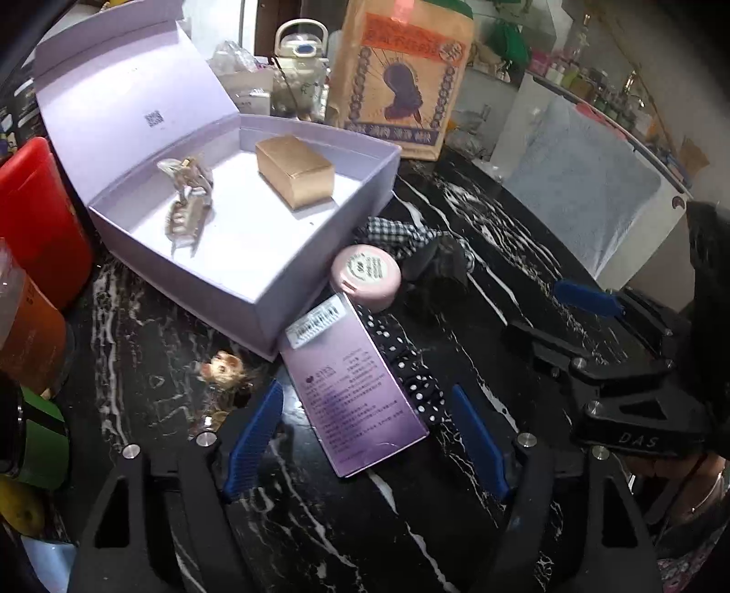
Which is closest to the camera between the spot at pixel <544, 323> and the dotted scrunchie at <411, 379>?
the dotted scrunchie at <411, 379>

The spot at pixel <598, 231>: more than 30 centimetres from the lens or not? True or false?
true

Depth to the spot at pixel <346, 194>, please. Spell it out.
twenty-seven centimetres

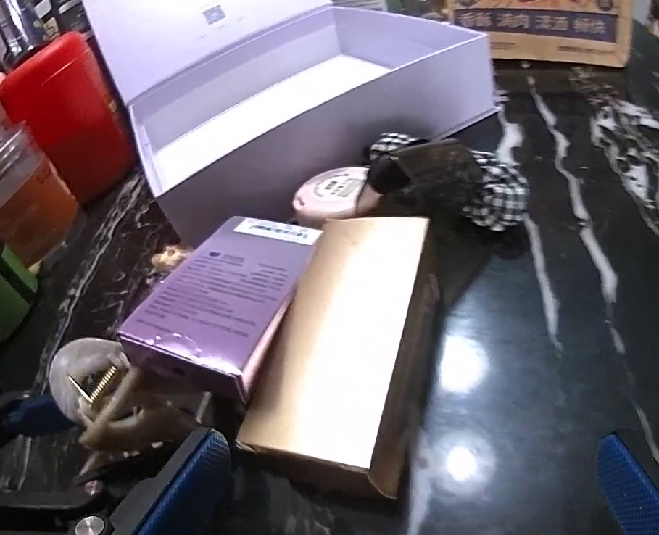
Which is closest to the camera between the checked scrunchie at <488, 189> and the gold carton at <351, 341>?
the gold carton

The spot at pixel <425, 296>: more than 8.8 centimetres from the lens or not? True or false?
true

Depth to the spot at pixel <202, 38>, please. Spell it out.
thirty-eight centimetres

